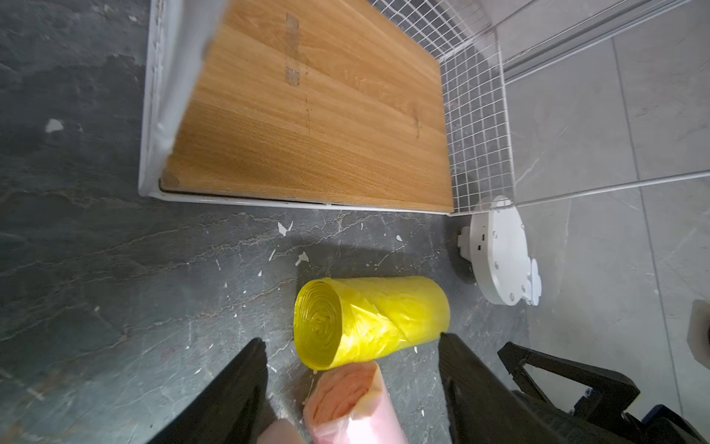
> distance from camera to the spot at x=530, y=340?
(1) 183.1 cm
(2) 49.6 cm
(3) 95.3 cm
(2)
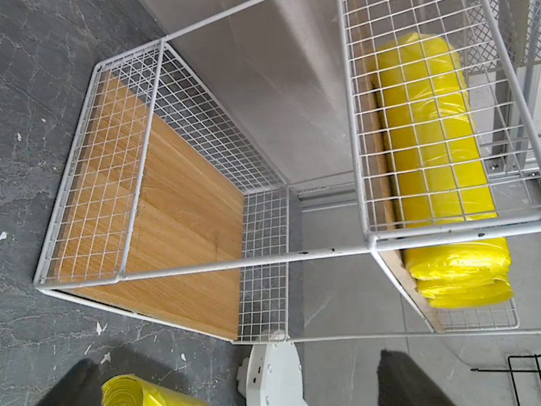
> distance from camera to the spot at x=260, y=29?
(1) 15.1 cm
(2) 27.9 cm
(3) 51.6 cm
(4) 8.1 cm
(3)
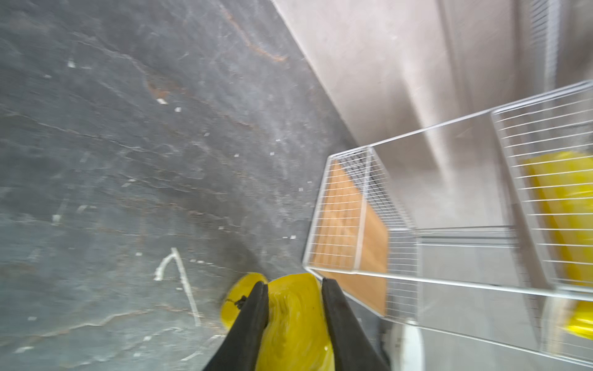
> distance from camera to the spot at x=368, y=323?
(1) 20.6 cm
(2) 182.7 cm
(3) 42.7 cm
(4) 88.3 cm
(3)
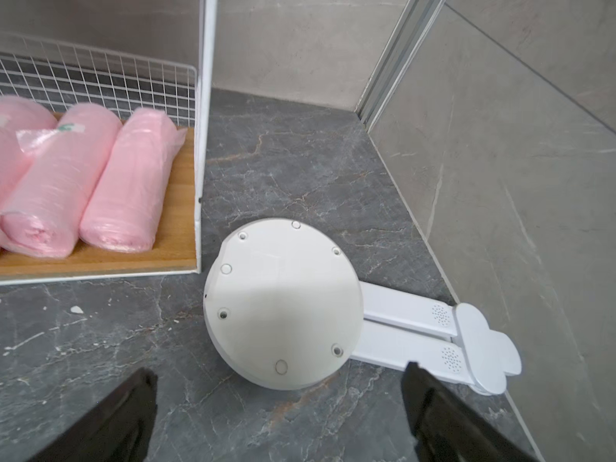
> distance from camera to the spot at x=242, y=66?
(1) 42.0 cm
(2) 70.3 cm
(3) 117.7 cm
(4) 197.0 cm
(1)
